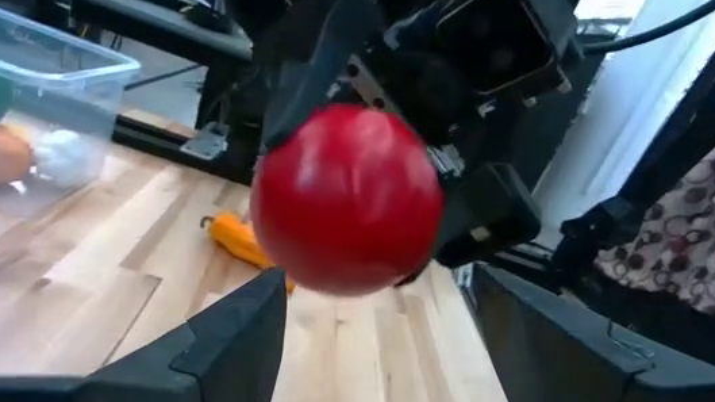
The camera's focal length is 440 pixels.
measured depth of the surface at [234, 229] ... 48 centimetres.
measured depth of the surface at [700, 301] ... 220 centimetres.
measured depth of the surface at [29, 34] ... 49 centimetres.
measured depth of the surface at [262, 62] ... 20 centimetres.
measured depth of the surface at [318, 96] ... 16 centimetres.
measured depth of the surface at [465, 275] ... 64 centimetres.
